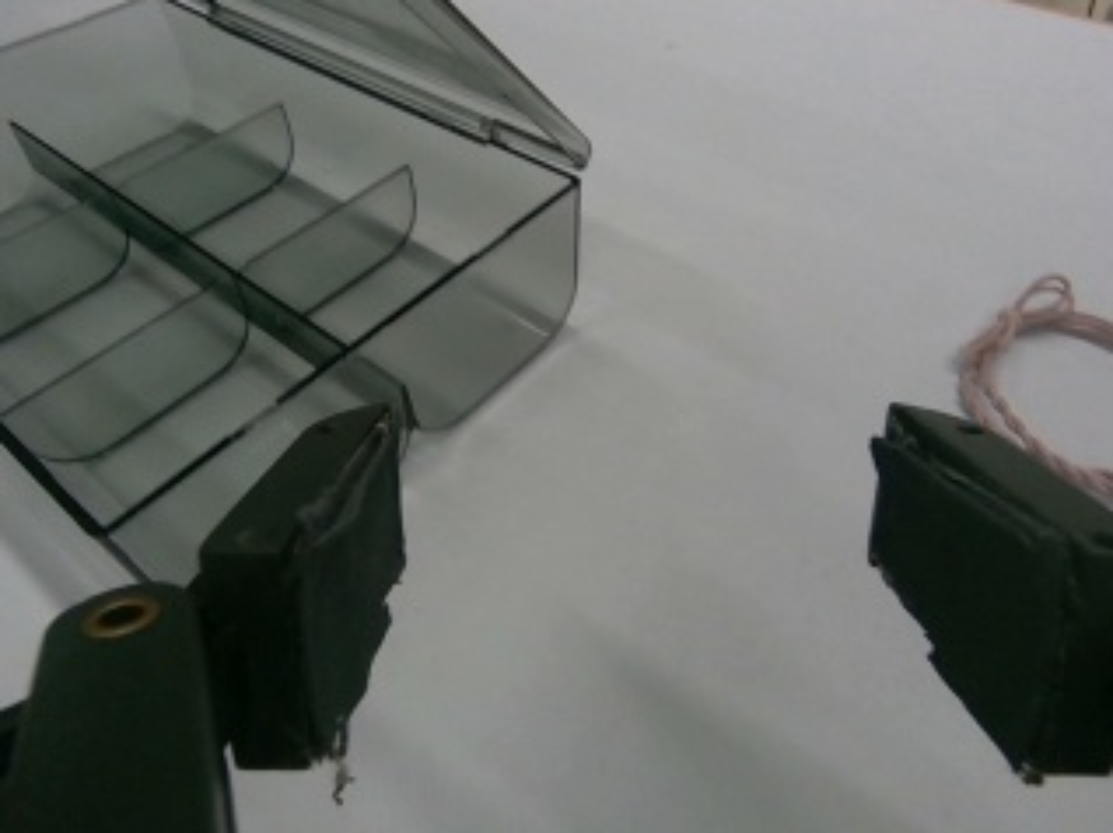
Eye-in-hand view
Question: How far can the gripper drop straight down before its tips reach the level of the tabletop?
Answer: 0.056 meters

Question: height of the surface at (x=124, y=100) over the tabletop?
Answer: 0.020 meters

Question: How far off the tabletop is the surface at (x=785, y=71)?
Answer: 0.000 meters

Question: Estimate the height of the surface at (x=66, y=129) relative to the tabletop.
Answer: 0.018 meters

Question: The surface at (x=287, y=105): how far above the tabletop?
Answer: 0.027 meters

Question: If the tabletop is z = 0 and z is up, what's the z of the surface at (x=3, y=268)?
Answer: 0.021 meters

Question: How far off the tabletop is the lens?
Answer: 0.147 meters

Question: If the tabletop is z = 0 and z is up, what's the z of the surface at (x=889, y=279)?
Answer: 0.000 meters

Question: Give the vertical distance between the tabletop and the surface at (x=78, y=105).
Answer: 0.024 meters

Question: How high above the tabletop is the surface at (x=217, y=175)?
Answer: 0.015 meters

